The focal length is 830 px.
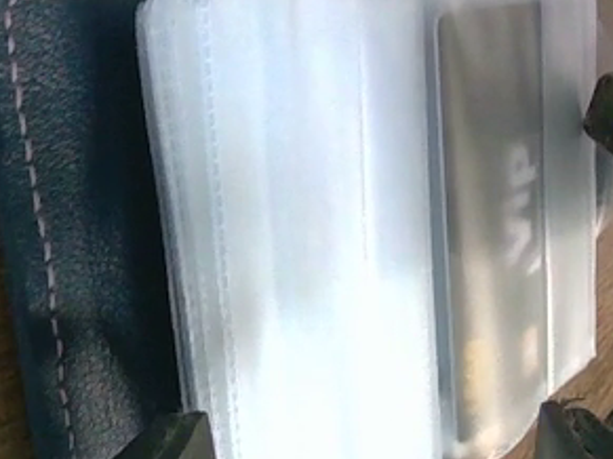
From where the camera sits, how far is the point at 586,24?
0.184 m

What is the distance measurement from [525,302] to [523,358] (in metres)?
0.013

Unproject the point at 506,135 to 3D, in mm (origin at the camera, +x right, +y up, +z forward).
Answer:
(43, 20, 172)

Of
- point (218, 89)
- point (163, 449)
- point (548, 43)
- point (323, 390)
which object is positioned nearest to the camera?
point (163, 449)

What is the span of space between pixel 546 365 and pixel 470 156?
0.183 feet

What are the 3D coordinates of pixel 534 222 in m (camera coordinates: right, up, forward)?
(0.052, 0.002, 0.186)

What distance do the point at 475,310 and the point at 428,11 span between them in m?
0.062

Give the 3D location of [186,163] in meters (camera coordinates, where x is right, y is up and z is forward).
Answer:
(-0.015, 0.008, 0.102)

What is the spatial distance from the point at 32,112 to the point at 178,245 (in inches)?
0.93

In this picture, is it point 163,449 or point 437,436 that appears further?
point 437,436

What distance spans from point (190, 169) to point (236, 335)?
2.7 centimetres

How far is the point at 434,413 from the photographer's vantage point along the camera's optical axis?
6.50 inches

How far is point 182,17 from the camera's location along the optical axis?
0.100 metres

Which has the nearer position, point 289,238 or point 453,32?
point 289,238

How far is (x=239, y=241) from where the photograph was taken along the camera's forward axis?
0.382ft

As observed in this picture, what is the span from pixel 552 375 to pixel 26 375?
0.413ft

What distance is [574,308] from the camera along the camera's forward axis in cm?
20.0

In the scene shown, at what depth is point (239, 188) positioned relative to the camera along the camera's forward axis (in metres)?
0.114

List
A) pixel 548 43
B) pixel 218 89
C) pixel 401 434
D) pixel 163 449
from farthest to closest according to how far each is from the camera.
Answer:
pixel 548 43 → pixel 401 434 → pixel 218 89 → pixel 163 449

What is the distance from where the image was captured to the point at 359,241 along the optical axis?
13.9cm

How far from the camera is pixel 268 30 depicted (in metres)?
0.115

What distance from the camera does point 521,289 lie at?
0.183m

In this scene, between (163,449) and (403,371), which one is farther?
(403,371)
